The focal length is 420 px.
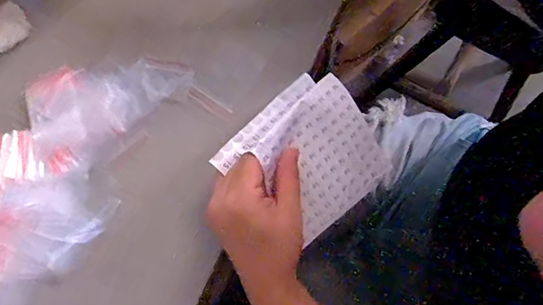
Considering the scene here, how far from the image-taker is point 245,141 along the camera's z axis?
364mm

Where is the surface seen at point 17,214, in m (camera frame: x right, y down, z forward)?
(-0.228, 0.056, 0.378)

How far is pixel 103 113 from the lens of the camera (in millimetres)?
403

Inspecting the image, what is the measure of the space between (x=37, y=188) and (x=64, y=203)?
0.098 feet

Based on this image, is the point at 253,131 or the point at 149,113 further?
the point at 149,113

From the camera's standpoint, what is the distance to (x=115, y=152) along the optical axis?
39.7cm

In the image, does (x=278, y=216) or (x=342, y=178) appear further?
(x=342, y=178)

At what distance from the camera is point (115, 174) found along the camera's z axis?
0.39m

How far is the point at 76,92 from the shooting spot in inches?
16.01

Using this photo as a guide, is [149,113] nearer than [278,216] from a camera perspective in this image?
No

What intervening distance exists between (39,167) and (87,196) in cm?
5.4

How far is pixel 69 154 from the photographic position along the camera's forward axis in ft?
1.29

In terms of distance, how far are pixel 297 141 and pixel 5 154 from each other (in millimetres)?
277

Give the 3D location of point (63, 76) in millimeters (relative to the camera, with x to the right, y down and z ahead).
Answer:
(-203, -74, 410)

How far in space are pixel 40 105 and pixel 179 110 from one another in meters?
0.14

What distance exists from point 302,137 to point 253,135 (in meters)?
0.04

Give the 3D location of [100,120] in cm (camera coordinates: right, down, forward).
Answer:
(-16.3, -3.0, 40.1)

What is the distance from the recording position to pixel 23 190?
0.38 m

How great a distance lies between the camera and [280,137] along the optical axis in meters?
0.34

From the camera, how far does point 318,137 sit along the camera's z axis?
375 mm
